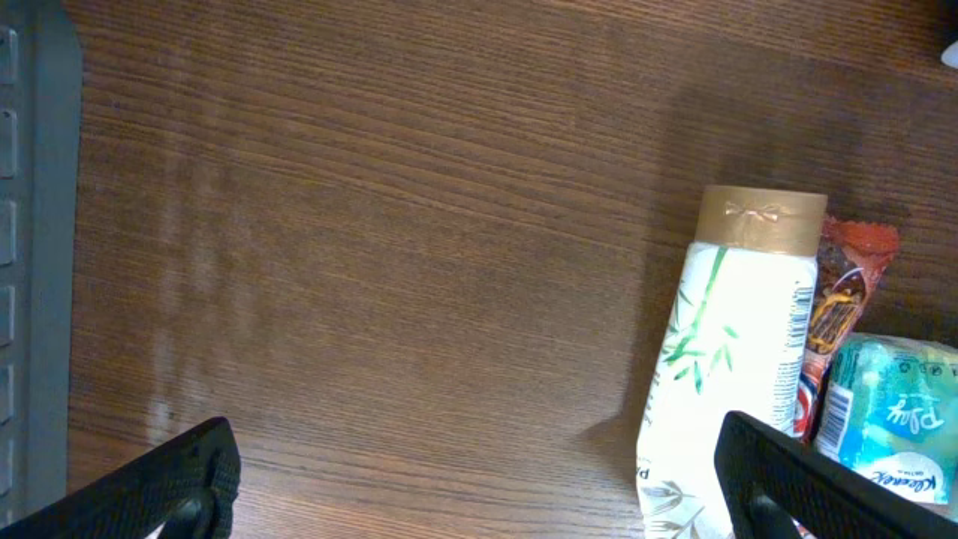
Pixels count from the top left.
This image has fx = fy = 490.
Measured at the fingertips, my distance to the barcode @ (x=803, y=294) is 16.9 cm.
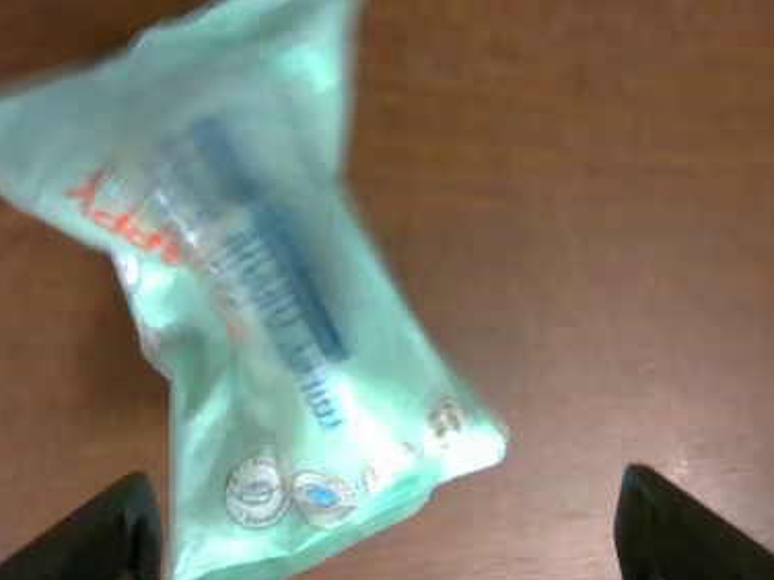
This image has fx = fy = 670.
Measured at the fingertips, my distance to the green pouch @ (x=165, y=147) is 7.5 cm.
